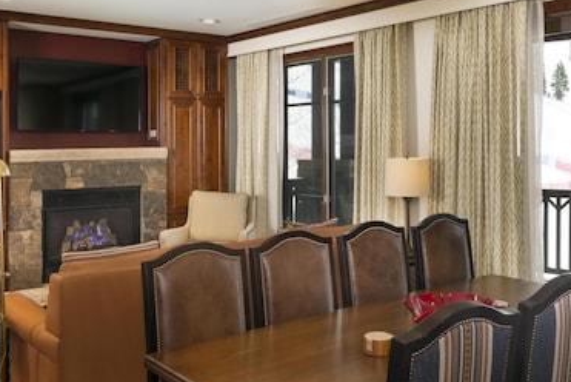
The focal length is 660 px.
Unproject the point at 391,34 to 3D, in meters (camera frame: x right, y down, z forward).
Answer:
(0.87, -1.28, 5.37)

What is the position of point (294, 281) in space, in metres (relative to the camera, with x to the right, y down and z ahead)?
(0.04, 0.39, 2.87)

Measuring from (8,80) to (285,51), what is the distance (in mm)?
2673

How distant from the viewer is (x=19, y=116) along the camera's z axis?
668 centimetres

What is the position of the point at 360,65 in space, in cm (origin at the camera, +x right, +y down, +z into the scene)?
(65, -108, 567)

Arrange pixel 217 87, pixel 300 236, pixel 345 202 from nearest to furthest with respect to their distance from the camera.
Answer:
pixel 300 236 → pixel 345 202 → pixel 217 87

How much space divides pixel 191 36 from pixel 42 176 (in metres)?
2.15

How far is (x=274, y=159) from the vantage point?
6958 millimetres

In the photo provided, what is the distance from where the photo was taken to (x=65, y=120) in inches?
274

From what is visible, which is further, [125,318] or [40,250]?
[40,250]

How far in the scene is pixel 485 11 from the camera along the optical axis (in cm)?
457

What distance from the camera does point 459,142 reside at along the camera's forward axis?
15.7ft

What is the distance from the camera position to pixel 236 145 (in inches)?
299

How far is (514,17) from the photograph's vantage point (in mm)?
4371

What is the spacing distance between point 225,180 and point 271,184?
2.76 feet

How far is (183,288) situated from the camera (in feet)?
8.12

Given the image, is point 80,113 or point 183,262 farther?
point 80,113

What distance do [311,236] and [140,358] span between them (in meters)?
1.02

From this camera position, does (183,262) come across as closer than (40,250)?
Yes

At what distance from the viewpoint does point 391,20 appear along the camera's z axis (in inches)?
211

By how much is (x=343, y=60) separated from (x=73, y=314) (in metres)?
3.99

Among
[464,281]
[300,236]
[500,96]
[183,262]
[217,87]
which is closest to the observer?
[183,262]

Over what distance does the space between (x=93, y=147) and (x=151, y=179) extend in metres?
0.74
